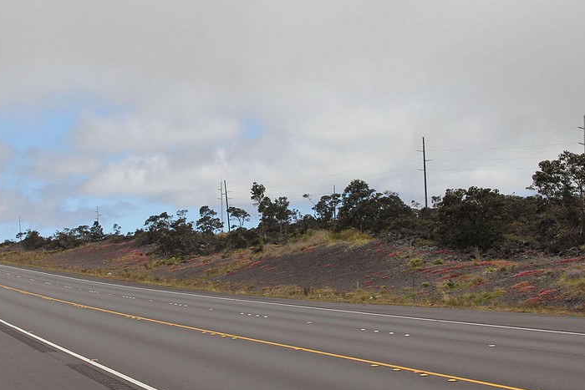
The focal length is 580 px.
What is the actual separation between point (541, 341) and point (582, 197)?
1088 inches

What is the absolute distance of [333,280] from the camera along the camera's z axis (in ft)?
131

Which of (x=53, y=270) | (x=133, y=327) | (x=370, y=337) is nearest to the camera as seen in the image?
(x=370, y=337)

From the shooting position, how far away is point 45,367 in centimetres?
1081

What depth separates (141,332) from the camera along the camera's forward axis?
53.4 feet

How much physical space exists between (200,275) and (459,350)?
4313cm

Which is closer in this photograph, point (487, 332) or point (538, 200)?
point (487, 332)

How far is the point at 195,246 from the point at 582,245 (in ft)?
168

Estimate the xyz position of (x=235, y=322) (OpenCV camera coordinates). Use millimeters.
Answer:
(-1886, 4218, 18730)

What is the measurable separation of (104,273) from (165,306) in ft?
133

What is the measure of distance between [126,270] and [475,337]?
56.1 metres

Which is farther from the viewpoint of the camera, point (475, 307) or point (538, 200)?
point (538, 200)

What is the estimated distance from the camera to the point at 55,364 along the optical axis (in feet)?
36.7

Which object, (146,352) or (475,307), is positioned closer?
(146,352)

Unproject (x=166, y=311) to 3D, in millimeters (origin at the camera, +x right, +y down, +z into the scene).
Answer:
(-5231, 4842, 23626)

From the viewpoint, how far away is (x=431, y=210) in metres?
63.1

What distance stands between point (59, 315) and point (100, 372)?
43.9 ft

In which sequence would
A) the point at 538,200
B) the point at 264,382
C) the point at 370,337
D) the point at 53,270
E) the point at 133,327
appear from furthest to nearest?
the point at 53,270 → the point at 538,200 → the point at 133,327 → the point at 370,337 → the point at 264,382

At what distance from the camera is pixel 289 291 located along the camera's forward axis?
35.9 m

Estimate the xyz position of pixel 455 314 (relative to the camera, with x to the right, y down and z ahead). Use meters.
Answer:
(5.93, 4.36, 20.89)

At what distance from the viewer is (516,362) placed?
10.5 metres

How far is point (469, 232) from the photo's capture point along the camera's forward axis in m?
41.0

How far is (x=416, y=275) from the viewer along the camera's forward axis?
1379 inches
